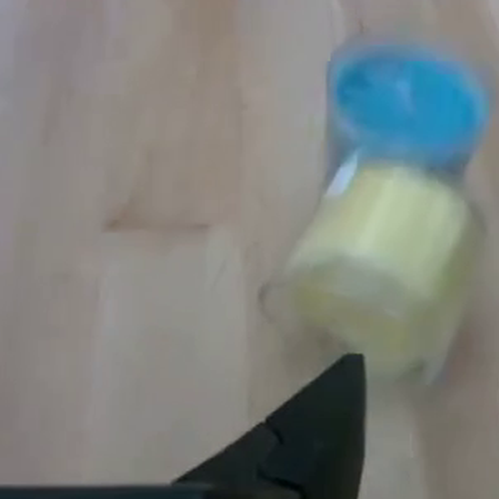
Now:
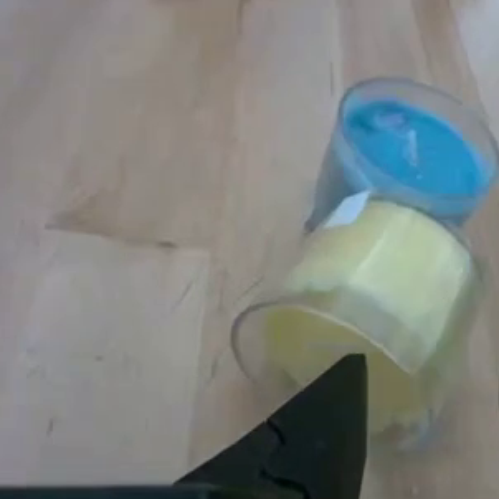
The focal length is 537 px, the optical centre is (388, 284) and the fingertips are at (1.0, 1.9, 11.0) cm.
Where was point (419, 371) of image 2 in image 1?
[424, 318]
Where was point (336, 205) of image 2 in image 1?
[334, 174]
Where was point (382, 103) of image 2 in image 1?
[370, 58]
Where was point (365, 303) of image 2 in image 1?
[365, 270]
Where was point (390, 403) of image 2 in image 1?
[403, 349]
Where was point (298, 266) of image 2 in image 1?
[302, 243]
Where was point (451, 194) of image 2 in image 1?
[448, 135]
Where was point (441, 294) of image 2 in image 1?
[438, 246]
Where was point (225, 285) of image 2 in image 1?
[258, 253]
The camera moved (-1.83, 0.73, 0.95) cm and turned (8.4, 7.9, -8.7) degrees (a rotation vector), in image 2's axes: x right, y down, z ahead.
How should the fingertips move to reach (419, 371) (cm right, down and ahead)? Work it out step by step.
Match in image 1: (424, 318)
Lens distortion: small
With the camera's turn undone = (424, 318) rotated by (-8.4, -7.9, 8.7) degrees = (338, 398)
Parallax in x = 338 - 419 = -81 px
Pixels from centre = 338 - 388 = -50 px
Depth = (focal length * move right - pixels from centre * move ahead) / parallax = (537 * (-1.83) - (-50) * 0.95) / (-81) = (-982.71 - (-47.5)) / (-81) = -935.21 / (-81) = 11.5 cm
Right of the camera = (x - centre x) * depth / focal length = (419 - 388) * 11.5 / 537 = 0.7 cm
Down from the camera = (y - centre y) * depth / focal length = (371 - 284) * 11.5 / 537 = 1.9 cm
Offset = (right, down, depth) - fingertips = (0.7, 1.9, 11.5) - (1.0, 1.9, 11.0) = (-0.3, 0.0, 0.5) cm
Between the fingers? maybe
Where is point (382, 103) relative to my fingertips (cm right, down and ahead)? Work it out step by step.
Match in image 1: (370, 58)
Lens distortion: small
With the camera's turn undone = (370, 58) rotated by (-8.4, -7.9, 8.7) degrees = (325, 138)
Parallax in x = 325 - 382 = -57 px
Pixels from centre = 325 - 388 = -63 px
Depth = (focal length * move right - pixels from centre * move ahead) / parallax = (537 * (-1.83) - (-63) * 0.95) / (-57) = (-982.71 - (-59.85)) / (-57) = -922.86 / (-57) = 16.2 cm
Right of the camera = (x - centre x) * depth / focal length = (382 - 388) * 16.2 / 537 = -0.2 cm
Down from the camera = (y - centre y) * depth / focal length = (103 - 284) * 16.2 / 537 = -5.5 cm
Offset = (right, down, depth) - fingertips = (-0.2, -5.5, 16.2) - (1.0, 1.9, 11.0) = (-1.2, -7.4, 5.2) cm
Between the fingers? no
